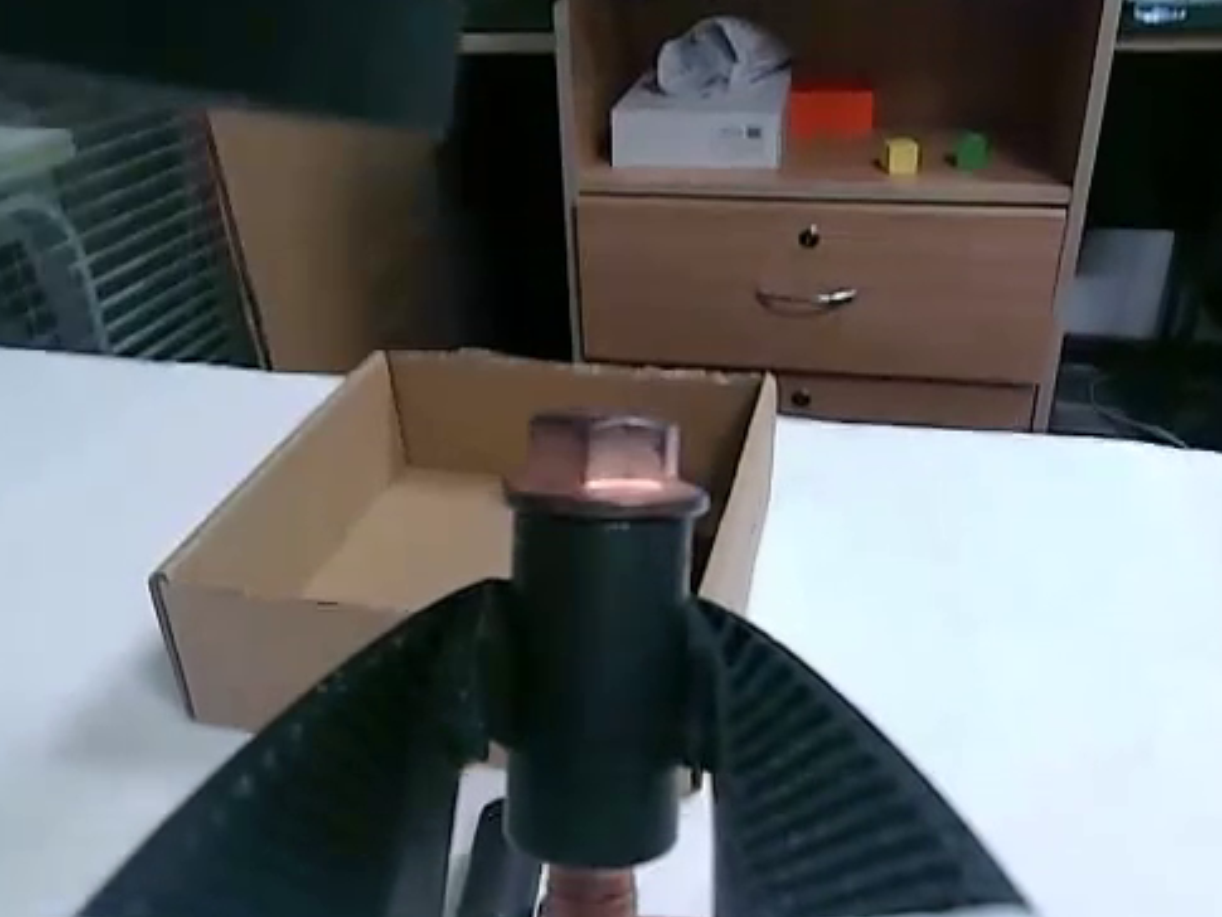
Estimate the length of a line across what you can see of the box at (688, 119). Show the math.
Real span ≈ 16.4 cm
Endpoints: (613, 119), (784, 119)
Span in pixels = 784 - 613 = 171 px
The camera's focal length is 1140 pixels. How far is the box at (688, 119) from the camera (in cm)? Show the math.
Distance from the camera = focal length · real span / span in pixels = 1140 · 16.4 / 171 = 109.3 cm
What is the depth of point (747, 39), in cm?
114.1
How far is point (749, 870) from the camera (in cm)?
8.9
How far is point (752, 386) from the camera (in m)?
0.385
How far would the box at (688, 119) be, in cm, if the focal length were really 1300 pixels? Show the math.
Distance from the camera = focal length · real span / span in pixels = 1300 · 16.4 / 171 = 124.7 cm
